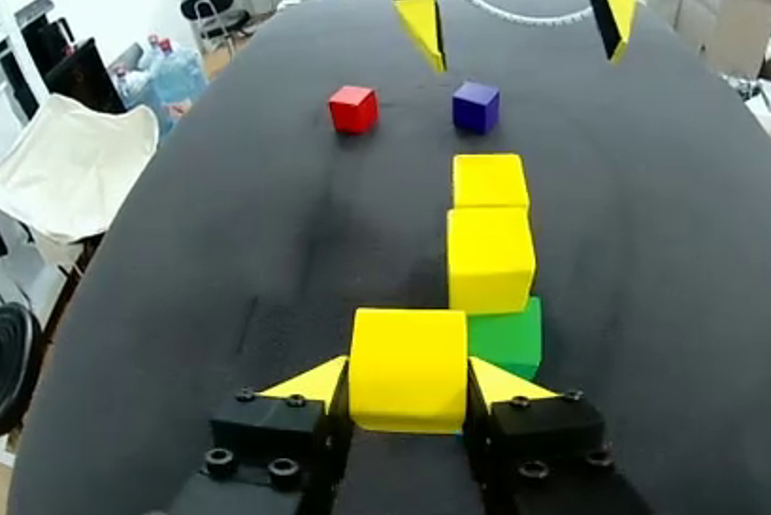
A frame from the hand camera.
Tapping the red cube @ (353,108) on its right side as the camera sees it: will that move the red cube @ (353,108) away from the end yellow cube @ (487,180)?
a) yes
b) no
a) yes

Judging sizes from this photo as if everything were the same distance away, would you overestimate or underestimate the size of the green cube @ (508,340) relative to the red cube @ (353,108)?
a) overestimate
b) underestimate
a) overestimate

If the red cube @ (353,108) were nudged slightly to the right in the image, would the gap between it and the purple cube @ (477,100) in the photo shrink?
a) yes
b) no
a) yes

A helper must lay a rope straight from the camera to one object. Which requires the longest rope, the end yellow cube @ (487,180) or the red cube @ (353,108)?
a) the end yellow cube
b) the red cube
b) the red cube

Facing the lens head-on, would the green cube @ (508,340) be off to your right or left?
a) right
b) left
b) left

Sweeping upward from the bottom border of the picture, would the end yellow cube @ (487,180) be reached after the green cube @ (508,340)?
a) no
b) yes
b) yes

